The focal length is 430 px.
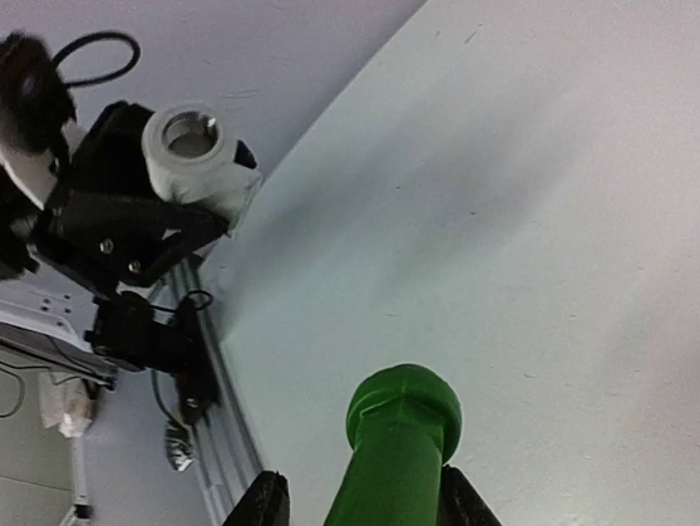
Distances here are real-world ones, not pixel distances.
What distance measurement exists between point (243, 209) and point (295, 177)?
0.423 metres

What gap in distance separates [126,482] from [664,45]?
0.913 metres

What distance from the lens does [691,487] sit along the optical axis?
18.0cm

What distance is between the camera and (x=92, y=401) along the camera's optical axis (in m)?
0.754

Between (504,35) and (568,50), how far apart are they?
0.095m

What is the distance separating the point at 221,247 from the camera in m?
0.661

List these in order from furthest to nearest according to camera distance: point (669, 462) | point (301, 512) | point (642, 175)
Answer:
point (301, 512), point (642, 175), point (669, 462)

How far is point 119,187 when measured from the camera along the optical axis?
0.188 m

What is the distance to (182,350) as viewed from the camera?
1.743 feet

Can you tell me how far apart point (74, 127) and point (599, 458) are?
0.371 metres

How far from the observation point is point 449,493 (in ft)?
0.256

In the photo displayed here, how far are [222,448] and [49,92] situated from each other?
1.360 feet

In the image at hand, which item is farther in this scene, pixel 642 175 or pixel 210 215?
pixel 642 175

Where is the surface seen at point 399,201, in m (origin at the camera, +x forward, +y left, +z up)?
(0.444, -0.051, 0.064)

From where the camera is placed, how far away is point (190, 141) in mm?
163

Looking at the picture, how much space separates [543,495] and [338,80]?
1.959 ft

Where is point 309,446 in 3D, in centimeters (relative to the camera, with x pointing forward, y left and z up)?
(38.9, 4.0, -17.5)

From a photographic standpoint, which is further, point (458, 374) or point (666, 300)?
point (458, 374)

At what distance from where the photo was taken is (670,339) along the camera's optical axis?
22.7 centimetres

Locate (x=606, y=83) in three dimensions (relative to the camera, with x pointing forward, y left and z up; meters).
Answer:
(0.329, -0.237, 0.168)

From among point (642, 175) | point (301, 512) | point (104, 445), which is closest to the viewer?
point (642, 175)

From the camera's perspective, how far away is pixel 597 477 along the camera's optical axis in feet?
0.734

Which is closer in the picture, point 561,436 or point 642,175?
point 561,436
